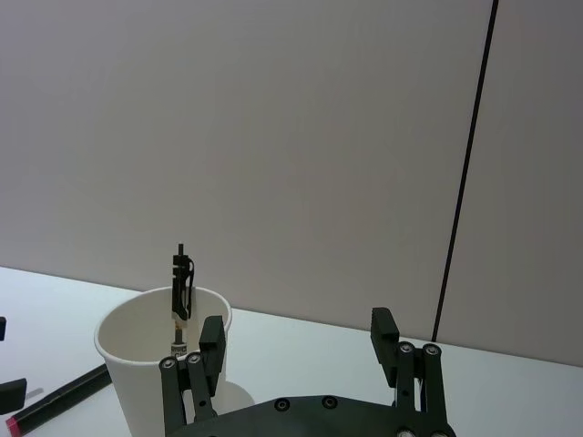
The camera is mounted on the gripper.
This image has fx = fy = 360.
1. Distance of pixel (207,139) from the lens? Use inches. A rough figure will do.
15 in.
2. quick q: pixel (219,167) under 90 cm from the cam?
Yep.
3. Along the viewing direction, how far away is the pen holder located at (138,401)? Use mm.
223 mm.
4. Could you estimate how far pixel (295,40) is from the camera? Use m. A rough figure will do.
0.33 m.
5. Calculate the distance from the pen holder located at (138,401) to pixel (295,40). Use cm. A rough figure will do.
31 cm.
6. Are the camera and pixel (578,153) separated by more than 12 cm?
Yep.
